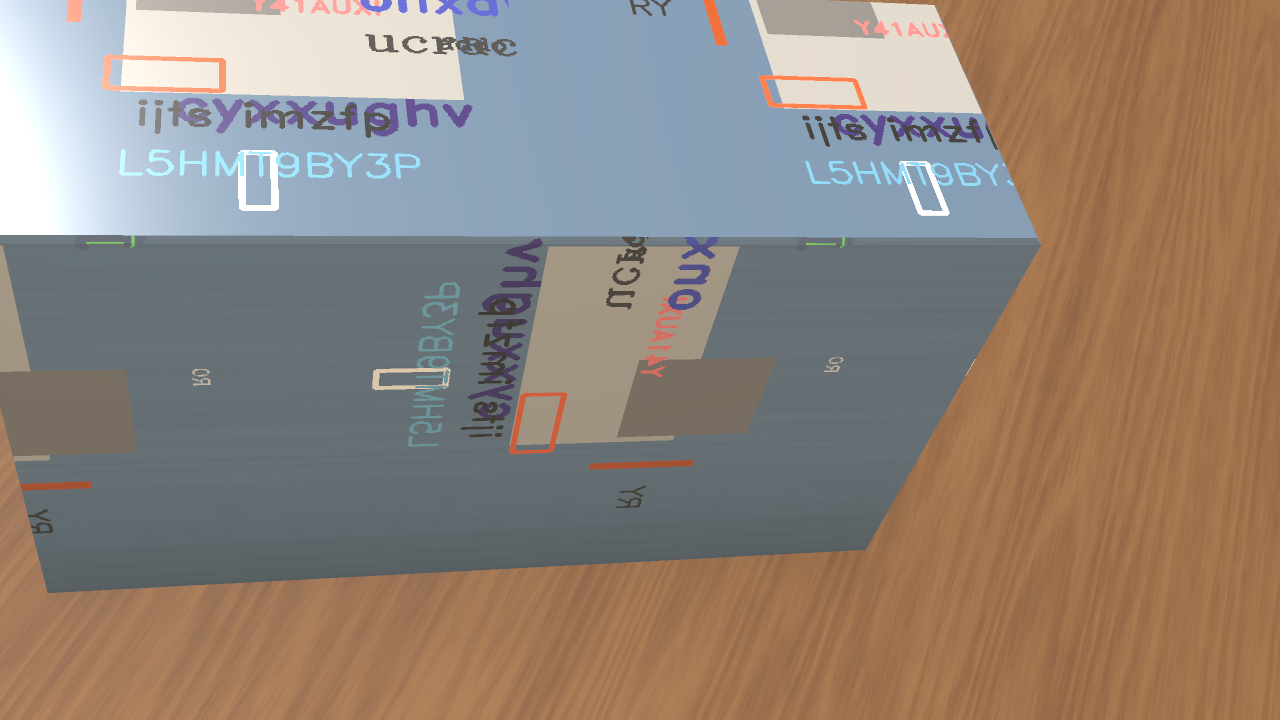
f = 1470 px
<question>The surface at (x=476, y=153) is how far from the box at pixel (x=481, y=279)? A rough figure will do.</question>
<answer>Approximately 20 mm</answer>
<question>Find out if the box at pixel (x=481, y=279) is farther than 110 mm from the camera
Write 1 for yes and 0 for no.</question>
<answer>1</answer>
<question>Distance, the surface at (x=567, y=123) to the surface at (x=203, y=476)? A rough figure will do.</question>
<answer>Approximately 86 mm</answer>
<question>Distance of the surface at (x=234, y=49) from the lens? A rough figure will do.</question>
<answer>Approximately 230 mm</answer>
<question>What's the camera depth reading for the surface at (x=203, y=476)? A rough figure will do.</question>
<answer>Approximately 249 mm</answer>
